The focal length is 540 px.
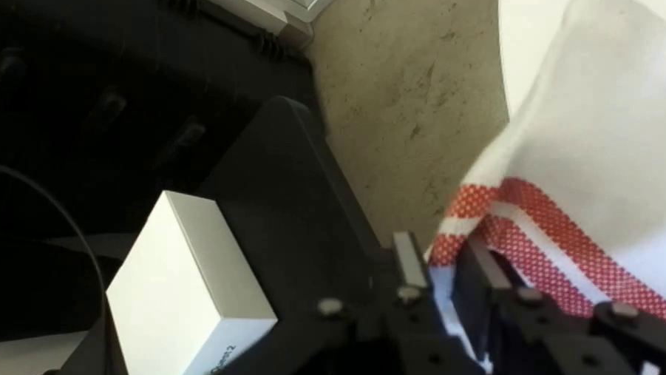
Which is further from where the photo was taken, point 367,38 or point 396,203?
point 367,38

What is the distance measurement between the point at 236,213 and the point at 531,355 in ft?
0.947

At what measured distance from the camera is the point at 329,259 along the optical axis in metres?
0.293

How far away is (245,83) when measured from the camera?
4.724ft

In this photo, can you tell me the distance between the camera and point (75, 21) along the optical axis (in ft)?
3.549

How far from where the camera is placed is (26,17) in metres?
1.014

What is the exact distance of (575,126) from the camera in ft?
0.582

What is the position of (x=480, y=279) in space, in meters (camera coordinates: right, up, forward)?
(0.038, -0.024, 0.139)

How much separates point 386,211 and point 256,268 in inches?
44.69

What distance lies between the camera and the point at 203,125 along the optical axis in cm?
137.0

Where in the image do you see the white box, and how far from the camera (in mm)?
[193,308], 313 mm

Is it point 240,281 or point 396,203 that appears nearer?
point 240,281

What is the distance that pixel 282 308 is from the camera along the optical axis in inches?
12.34

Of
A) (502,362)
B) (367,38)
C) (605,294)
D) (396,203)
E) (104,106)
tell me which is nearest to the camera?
(502,362)

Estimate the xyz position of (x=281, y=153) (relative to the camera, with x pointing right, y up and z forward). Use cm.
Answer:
(-3.2, 2.1, 34.3)

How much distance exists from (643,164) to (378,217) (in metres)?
1.301

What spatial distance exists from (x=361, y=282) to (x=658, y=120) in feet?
0.487

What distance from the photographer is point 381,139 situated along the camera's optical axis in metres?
1.525
